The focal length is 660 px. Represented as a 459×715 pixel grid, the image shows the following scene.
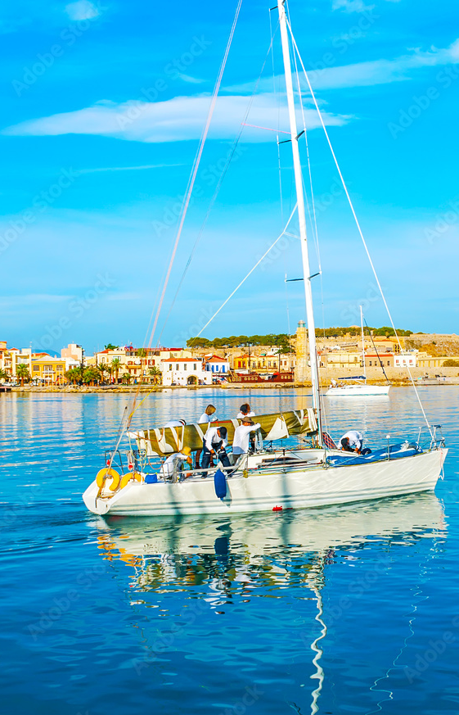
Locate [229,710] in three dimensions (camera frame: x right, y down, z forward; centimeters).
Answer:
(0, 378, 703)

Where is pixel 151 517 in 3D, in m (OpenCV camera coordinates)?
(-1.91, 3.92, 16.10)

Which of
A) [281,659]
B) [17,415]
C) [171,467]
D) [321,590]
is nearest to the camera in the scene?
[281,659]

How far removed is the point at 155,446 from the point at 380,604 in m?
8.08

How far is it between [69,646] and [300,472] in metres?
8.26

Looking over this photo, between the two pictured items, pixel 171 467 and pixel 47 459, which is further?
pixel 47 459

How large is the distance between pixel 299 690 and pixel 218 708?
0.97m

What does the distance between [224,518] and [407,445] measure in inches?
259

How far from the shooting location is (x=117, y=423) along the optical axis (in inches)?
1963

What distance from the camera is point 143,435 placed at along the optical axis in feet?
56.0

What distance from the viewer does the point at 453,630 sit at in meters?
9.06

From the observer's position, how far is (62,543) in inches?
573

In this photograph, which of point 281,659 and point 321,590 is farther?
point 321,590

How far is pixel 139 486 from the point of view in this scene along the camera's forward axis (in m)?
15.6

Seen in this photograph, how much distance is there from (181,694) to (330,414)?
51839 millimetres

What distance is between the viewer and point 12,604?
10588 millimetres

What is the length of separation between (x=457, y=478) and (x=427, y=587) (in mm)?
12218

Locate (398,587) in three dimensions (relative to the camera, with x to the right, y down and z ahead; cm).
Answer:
(281, 385, 1095)

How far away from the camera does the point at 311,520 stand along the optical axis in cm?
1594

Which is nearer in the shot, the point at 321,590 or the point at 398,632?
the point at 398,632

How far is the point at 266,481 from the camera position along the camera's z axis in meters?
15.8

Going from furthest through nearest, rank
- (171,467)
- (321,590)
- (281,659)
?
(171,467) → (321,590) → (281,659)

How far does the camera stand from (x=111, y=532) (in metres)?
15.4
